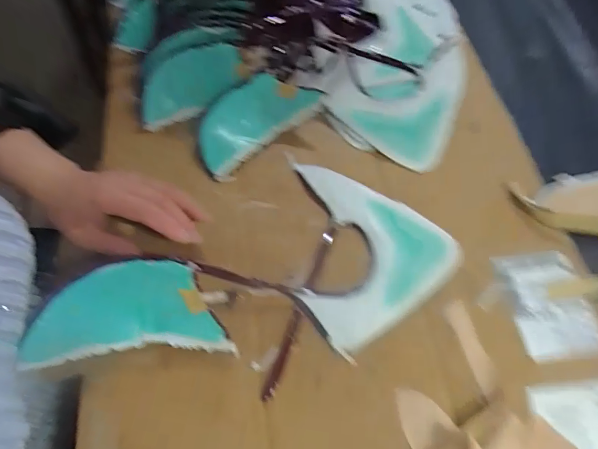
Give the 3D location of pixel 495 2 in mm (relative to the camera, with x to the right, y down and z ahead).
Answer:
(478, -540, 976)

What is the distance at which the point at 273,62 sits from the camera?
1.540 ft

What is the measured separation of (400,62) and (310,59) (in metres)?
0.11

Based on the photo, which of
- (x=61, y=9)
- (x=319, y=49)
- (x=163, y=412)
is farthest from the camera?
(x=61, y=9)

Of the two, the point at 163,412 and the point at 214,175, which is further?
the point at 214,175

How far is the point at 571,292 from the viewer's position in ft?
1.31

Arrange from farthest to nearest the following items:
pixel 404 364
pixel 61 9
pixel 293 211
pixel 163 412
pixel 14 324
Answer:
pixel 61 9 → pixel 293 211 → pixel 404 364 → pixel 163 412 → pixel 14 324

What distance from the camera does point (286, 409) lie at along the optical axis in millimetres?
332

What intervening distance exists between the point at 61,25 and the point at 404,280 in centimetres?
139.9

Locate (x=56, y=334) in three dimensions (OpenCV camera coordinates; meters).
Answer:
(-0.171, 0.077, 0.283)

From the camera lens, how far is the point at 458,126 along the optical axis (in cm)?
46.5

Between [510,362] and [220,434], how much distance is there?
10.33 inches

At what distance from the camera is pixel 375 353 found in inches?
14.00

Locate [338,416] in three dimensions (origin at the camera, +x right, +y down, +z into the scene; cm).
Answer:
(3.3, 15.9, 33.4)

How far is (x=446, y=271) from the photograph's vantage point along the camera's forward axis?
398 millimetres

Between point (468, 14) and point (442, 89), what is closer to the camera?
point (442, 89)

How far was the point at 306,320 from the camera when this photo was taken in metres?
0.36

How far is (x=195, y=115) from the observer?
0.46 m

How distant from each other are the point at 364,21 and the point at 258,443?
0.47 meters

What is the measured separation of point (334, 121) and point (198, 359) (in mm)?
293

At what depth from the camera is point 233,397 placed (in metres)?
0.33

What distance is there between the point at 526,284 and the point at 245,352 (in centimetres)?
28.4

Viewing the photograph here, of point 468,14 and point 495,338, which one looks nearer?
point 495,338
